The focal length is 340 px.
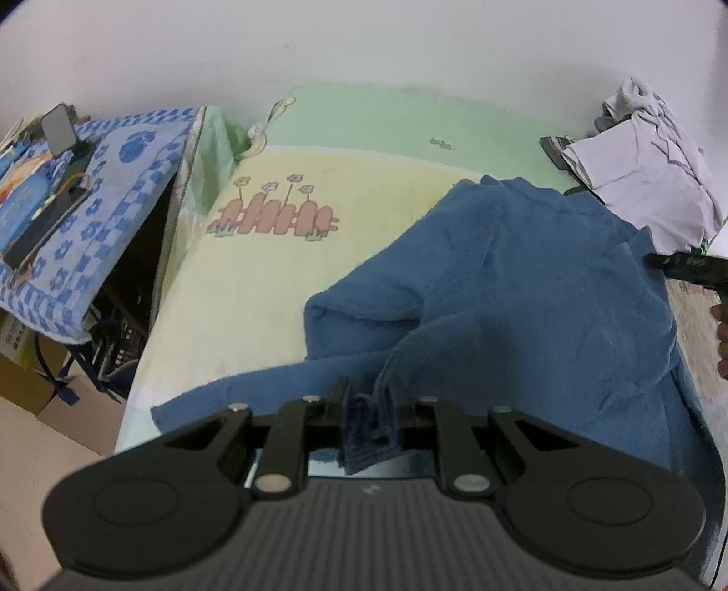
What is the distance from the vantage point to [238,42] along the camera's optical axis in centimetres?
43.4

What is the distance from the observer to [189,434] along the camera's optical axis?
2.97 inches

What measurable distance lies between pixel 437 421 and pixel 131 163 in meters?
0.536

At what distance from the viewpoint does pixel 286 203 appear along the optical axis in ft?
1.097

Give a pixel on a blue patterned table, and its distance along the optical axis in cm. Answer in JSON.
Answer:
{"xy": [104, 182], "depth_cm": 35.9}

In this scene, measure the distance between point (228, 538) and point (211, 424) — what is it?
46 millimetres

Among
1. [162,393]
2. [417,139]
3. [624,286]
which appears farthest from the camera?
[417,139]

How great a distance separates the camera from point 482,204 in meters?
0.311

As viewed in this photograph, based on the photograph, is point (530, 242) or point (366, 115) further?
point (366, 115)

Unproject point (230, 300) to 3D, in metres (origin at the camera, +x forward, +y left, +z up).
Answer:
(0.269, 0.121, 0.004)

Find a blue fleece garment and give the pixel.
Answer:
(514, 290)

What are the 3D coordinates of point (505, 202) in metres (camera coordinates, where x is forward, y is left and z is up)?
(0.352, -0.149, 0.115)

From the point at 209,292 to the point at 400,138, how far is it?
1.052 feet

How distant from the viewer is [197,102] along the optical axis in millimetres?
528

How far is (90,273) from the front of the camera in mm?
282

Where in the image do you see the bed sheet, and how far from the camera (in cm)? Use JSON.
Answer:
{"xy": [254, 273], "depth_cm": 28.5}

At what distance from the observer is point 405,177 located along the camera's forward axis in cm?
37.6

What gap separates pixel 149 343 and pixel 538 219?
418mm

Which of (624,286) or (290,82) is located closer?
(624,286)

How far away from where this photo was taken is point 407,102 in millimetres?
490
